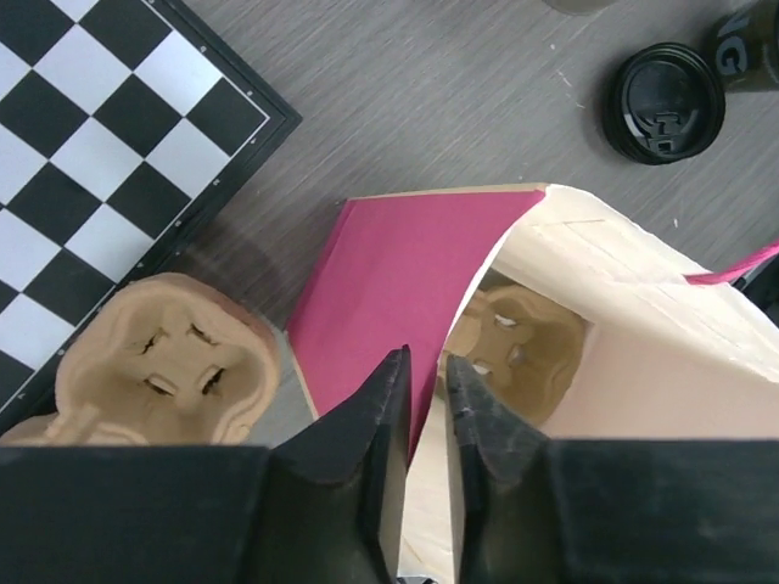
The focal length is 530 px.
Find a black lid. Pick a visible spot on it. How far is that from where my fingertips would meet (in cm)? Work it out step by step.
Where the fingertips would meet: pixel (425, 358), depth ~ 14.9 cm
Black lid: pixel (665, 94), depth ~ 42.2 cm
Ahead = object depth - fingertip depth = 42.2 - 14.9 = 27.3 cm
Right of the fingertips ~ 18.9 cm
Down from the fingertips ~ -18.0 cm
Distance = sqrt(ahead**2 + right**2 + down**2) = sqrt(27.3**2 + 18.9**2 + (-18.0)**2) = 37.8 cm
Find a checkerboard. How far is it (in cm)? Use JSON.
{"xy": [102, 124], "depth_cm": 30.9}
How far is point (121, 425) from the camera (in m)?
0.299
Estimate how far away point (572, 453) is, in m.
0.034
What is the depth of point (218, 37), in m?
0.320
